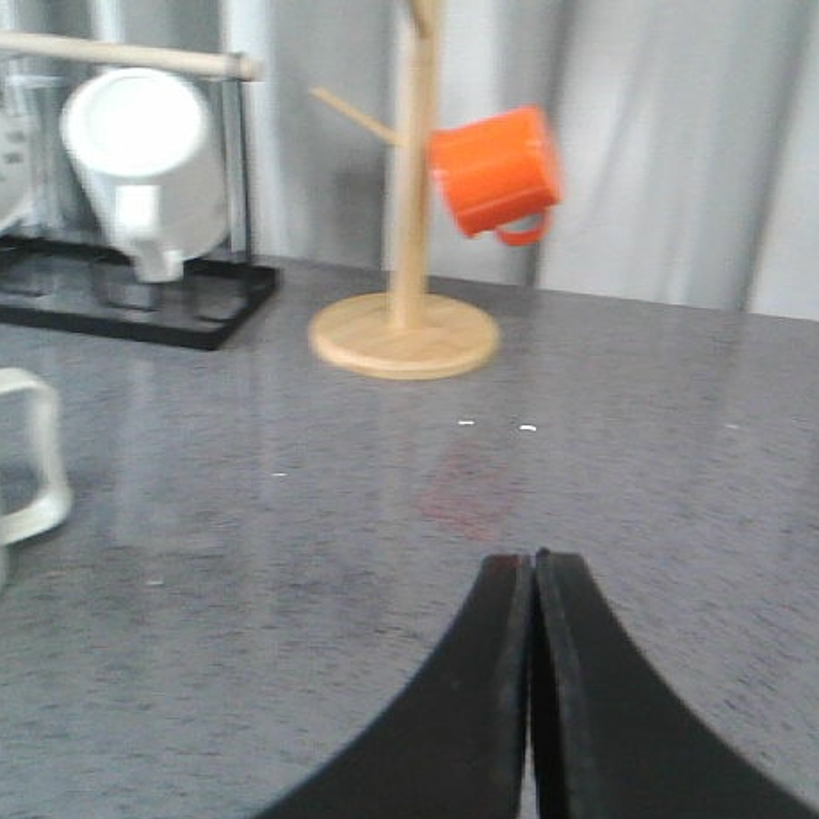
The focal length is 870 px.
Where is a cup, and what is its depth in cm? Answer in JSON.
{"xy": [494, 164], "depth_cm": 55.2}
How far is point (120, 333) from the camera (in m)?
0.59
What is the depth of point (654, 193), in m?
0.71
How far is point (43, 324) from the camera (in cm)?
58.7
